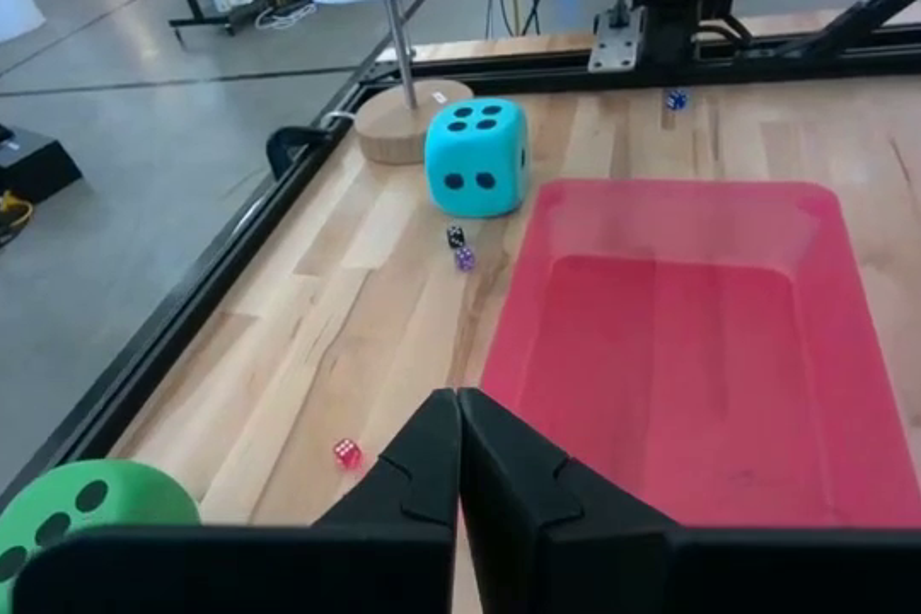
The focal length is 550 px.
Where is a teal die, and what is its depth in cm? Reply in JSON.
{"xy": [476, 142], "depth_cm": 45.8}
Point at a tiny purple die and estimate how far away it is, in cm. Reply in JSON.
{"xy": [464, 256], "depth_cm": 46.1}
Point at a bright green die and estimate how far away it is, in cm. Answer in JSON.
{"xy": [98, 493], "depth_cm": 27.9}
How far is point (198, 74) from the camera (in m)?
3.76
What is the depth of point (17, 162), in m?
2.76
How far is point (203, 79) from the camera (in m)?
3.68
